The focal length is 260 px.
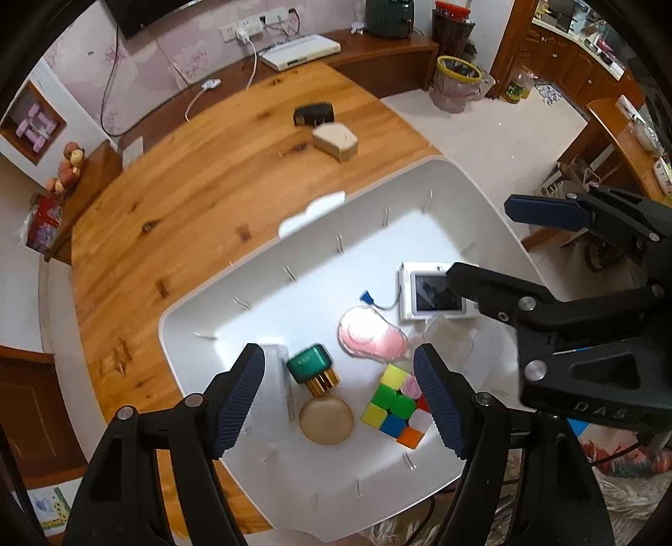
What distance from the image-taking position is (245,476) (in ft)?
0.51

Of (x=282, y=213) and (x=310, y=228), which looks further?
(x=282, y=213)

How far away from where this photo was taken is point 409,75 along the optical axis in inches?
41.27

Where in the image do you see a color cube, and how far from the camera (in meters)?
(397, 405), 0.181 meters

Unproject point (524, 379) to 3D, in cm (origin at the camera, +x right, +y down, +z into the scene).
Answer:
(5.9, 3.1, 6.1)

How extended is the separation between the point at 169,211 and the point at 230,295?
199 mm

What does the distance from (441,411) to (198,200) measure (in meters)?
0.35

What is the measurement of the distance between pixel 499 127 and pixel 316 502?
1.76 meters

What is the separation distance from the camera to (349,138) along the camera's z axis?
289mm

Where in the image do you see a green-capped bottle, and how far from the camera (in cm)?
(319, 378), 21.4 cm

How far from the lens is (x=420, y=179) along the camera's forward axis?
0.23 meters

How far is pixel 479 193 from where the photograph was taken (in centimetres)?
19.5

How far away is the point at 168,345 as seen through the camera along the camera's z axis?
17.5cm

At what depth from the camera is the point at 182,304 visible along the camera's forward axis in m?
0.19

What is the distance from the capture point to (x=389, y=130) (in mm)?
319

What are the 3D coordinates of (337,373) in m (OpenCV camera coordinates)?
(0.001, 0.090, 0.241)

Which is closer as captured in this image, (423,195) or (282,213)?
(423,195)

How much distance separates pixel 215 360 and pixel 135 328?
0.484ft

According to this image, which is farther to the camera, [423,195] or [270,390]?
[423,195]
